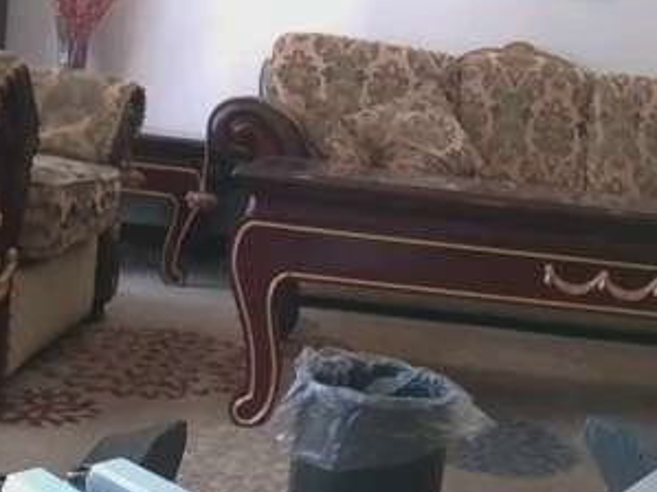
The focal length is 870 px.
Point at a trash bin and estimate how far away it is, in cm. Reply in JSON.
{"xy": [372, 422], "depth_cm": 108.9}
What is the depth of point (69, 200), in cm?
171.4
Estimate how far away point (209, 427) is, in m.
1.648
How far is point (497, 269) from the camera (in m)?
1.644
